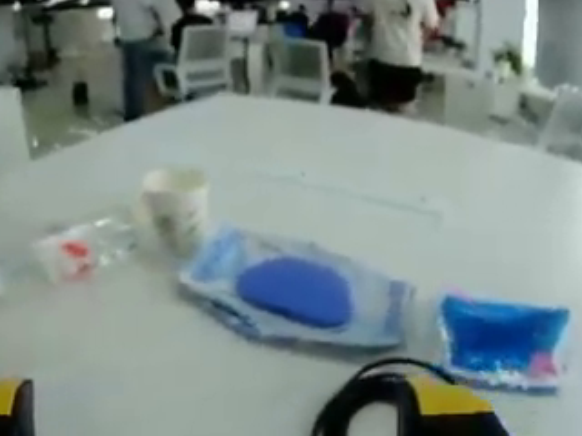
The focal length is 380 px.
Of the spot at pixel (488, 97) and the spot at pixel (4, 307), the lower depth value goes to the spot at pixel (4, 307).
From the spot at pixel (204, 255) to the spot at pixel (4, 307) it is 21.3 centimetres.
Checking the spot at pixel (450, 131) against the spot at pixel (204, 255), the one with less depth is the spot at pixel (204, 255).
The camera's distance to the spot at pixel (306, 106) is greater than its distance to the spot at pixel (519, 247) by 66.6 centimetres.
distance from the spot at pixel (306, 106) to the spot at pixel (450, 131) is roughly 43.3 centimetres
